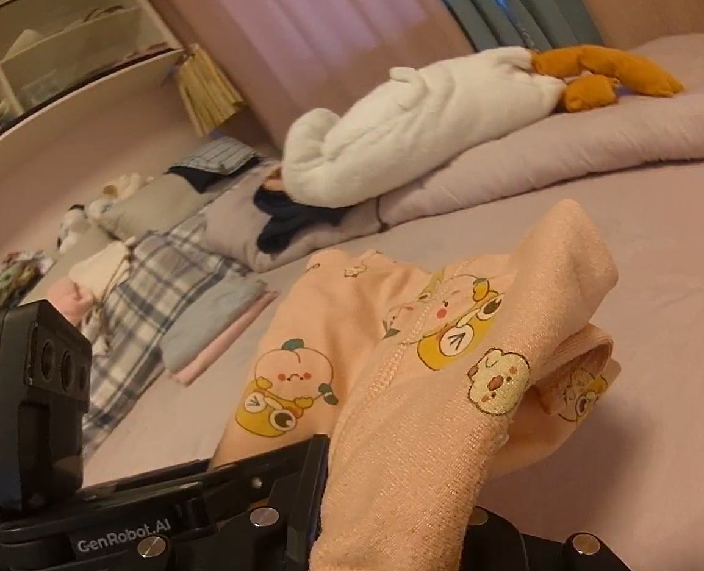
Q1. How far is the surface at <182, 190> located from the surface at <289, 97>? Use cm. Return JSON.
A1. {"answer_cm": 59.7}

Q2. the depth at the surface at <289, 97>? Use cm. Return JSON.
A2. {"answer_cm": 145.5}

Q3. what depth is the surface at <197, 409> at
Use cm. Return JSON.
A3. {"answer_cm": 51.0}

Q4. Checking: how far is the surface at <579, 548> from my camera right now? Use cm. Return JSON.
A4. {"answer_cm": 5.5}

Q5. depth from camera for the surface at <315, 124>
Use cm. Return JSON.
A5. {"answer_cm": 67.9}

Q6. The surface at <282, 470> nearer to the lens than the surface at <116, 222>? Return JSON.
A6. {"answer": true}

